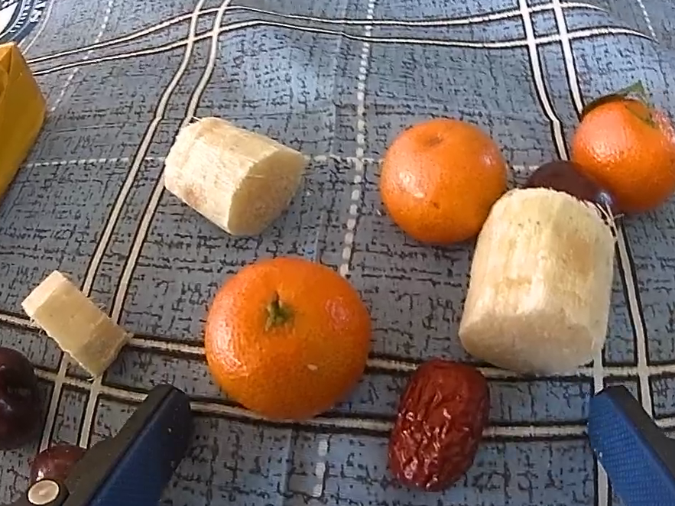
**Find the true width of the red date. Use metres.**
about 0.020 m

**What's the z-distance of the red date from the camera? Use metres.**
about 0.094 m

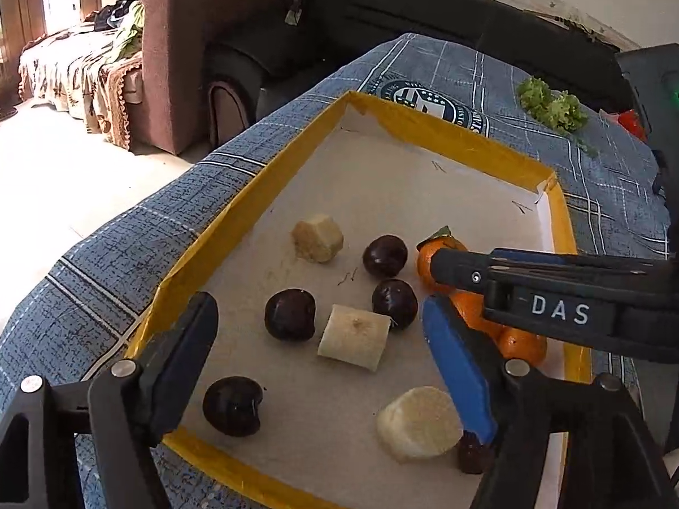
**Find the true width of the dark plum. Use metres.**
about 0.026 m

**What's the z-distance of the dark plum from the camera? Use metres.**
about 0.167 m

